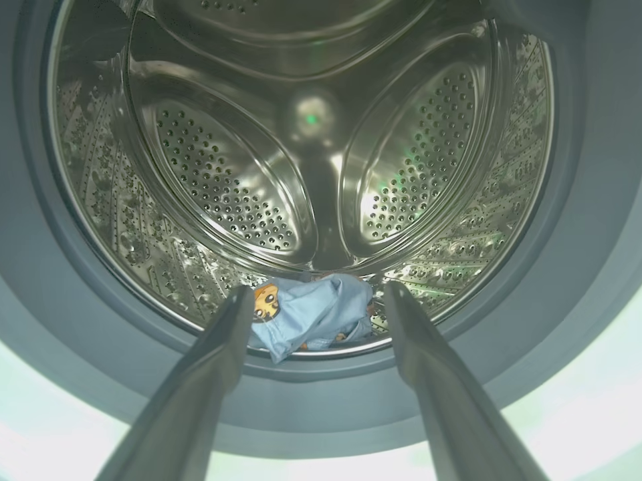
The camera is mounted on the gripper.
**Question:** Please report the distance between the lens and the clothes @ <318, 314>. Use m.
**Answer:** Looks like 0.246 meters.

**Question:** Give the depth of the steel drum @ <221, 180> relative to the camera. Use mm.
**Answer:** That's 505 millimeters.

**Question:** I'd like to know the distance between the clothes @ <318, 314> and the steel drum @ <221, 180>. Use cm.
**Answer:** I'd say 33.3 centimeters.

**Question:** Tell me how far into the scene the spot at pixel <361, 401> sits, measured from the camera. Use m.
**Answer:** I'd say 0.230 meters.

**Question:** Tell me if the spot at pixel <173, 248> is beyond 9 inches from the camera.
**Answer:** yes

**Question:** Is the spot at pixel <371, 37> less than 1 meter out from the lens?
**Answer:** yes

